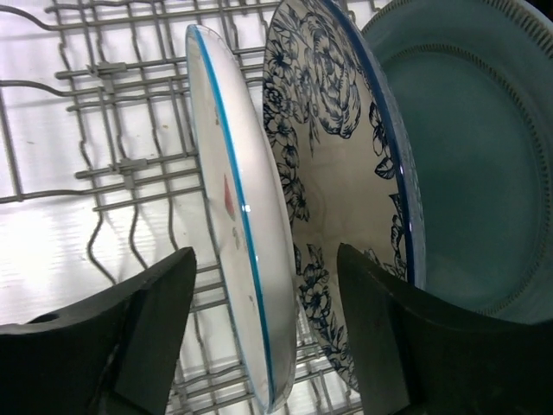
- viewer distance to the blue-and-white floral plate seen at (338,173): 18.5 centimeters.
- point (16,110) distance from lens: 27.5 centimeters.
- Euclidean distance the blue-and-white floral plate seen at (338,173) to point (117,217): 19.6 centimeters.
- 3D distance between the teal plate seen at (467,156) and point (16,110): 33.2 centimeters.
